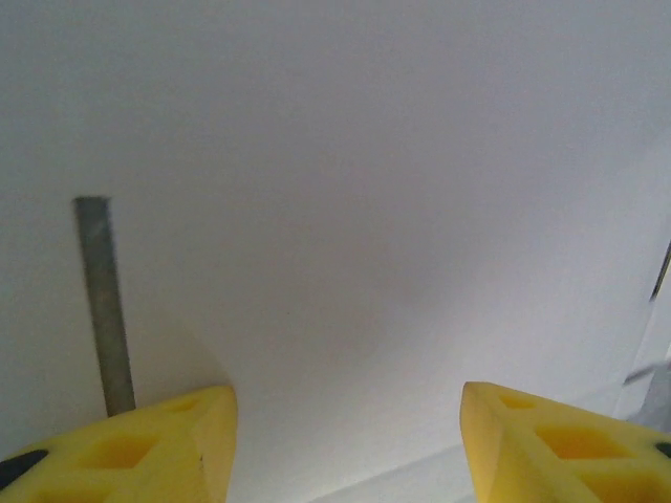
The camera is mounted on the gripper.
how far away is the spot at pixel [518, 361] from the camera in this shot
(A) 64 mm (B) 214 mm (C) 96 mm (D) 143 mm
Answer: (D) 143 mm
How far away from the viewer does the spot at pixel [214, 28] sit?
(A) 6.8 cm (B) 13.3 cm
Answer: (A) 6.8 cm
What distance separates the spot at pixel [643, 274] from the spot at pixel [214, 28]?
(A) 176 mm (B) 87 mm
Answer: (A) 176 mm
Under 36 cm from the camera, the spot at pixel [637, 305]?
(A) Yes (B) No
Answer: (A) Yes
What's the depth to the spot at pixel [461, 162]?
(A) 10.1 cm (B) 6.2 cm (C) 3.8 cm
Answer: (A) 10.1 cm
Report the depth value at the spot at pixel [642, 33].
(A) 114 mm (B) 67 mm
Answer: (A) 114 mm
